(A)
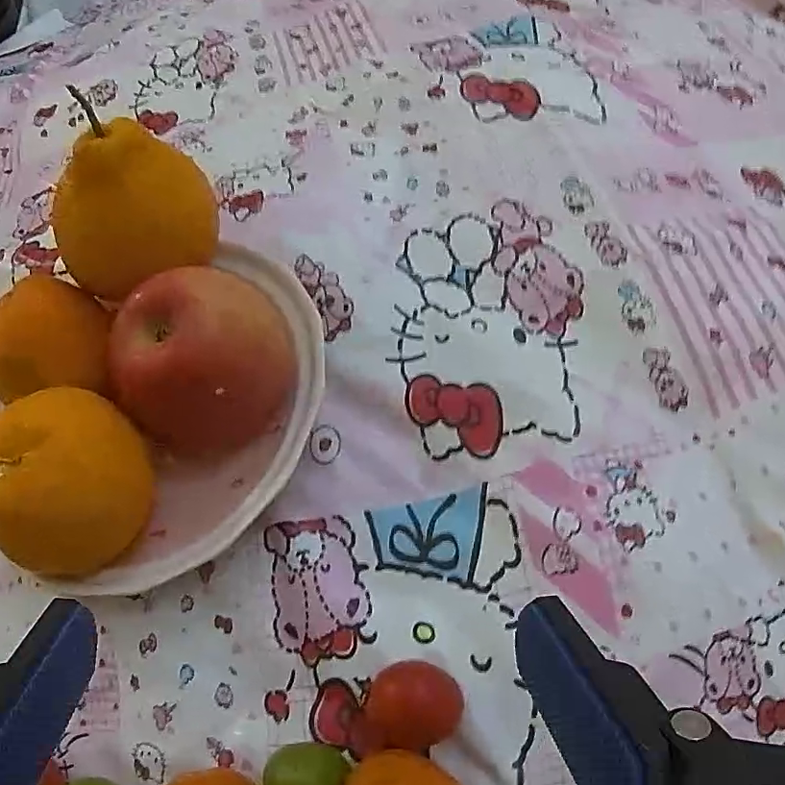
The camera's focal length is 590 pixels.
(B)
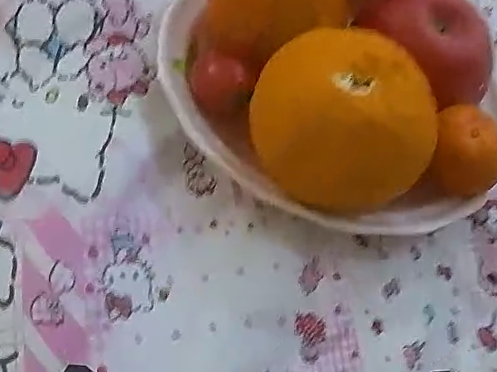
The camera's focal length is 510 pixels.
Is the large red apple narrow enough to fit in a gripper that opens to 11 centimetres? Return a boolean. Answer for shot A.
True
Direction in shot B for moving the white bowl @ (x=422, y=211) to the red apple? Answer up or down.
Up
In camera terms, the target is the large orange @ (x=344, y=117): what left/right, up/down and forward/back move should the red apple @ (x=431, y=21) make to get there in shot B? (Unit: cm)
Left: 5.5 centimetres, down: 6.5 centimetres and back: 4.6 centimetres
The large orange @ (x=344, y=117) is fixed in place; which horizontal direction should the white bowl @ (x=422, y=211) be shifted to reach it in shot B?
Left
